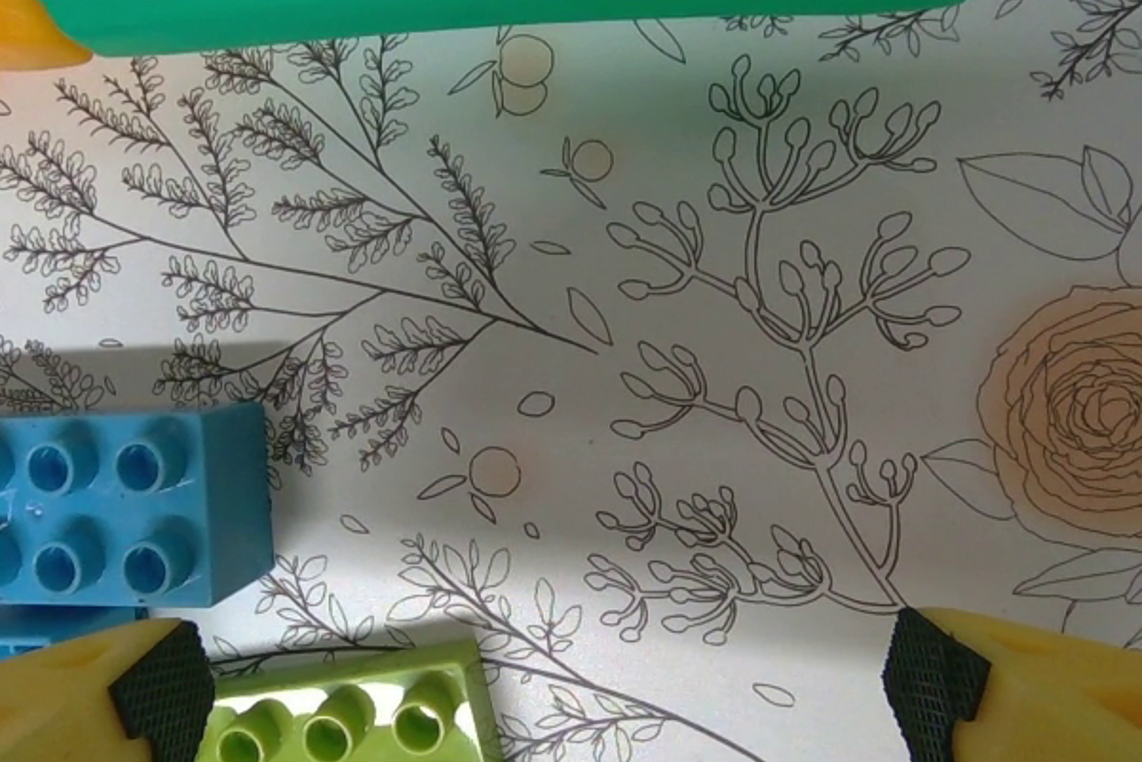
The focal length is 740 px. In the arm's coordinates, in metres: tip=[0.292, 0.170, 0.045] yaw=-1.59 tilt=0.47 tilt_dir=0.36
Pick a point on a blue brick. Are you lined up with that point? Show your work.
Blue brick: at (88, 500)
Spot straight below the gripper: (582, 575)
Gap right in the picture ≈ -0.078 m
Gap up in the picture ≈ 0.014 m
Picture right, in the arm's axes = (cos(yaw), sin(yaw)) = (cos(-1.59), sin(-1.59)) = (-0.019, -1.000)
Picture up, in the arm's axes = (-sin(yaw), cos(yaw)) = (1.000, -0.019)
Move = gap right × picture right + gap up × picture up = -0.078 × (-0.019, -1.000) + 0.014 × (1.000, -0.019) = (0.015, 0.078) m
Target = tip + move = (0.292, 0.170) + (0.015, 0.078) = (0.307, 0.248) m
Length of the move = √(0.015² + 0.078²) = 0.079 m
Lined up (within 0.02 m)? 0.079 ≥ 0.02, so no
